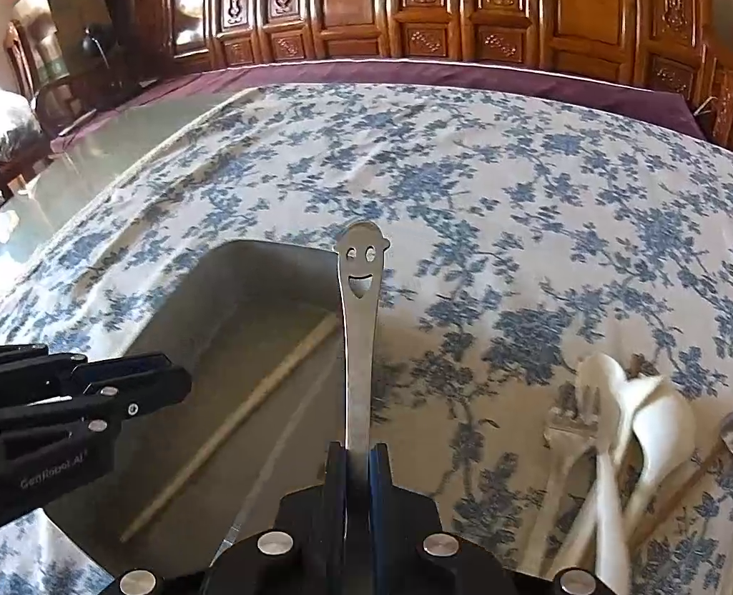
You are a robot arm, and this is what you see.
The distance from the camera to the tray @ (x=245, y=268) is 30 centimetres.
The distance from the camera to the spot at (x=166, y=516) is 20 centimetres.
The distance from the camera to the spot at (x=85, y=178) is 60 centimetres.
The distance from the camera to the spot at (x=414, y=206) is 38 centimetres.
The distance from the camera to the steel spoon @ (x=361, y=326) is 14 centimetres.
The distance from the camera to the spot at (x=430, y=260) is 33 centimetres.
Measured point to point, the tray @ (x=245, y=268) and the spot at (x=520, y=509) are 23 centimetres apart.
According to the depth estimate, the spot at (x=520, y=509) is 19 centimetres from the camera.
